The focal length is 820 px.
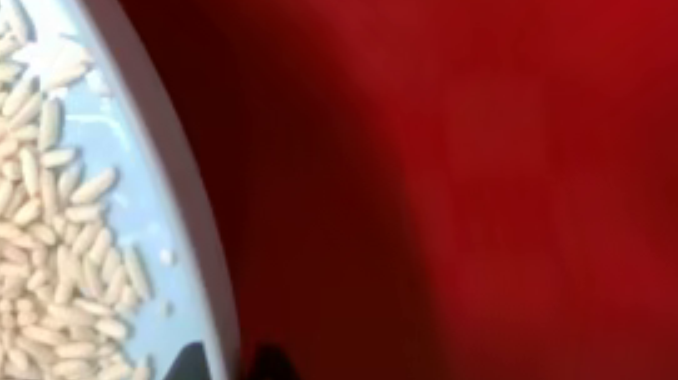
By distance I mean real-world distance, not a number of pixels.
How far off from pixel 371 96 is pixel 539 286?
0.114ft

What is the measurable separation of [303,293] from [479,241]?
0.027 m

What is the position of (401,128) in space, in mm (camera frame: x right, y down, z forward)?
(8, -9, 112)

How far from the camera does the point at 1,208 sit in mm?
107

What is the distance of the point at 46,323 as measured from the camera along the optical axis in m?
0.111

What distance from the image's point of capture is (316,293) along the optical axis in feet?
0.407

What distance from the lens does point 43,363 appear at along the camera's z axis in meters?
0.112

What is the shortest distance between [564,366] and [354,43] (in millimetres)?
54

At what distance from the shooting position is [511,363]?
4.82 inches

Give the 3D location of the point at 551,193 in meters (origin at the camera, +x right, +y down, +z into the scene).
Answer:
(0.028, 0.000, 0.112)

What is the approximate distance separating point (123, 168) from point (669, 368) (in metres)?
0.078

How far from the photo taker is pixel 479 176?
113 mm

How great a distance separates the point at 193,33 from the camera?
112 millimetres

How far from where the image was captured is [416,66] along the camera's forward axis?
108 millimetres

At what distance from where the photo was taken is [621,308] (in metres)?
0.116

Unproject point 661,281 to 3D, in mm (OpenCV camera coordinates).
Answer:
(42, 12, 114)

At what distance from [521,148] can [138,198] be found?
0.166ft

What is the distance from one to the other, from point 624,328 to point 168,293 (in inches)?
2.42
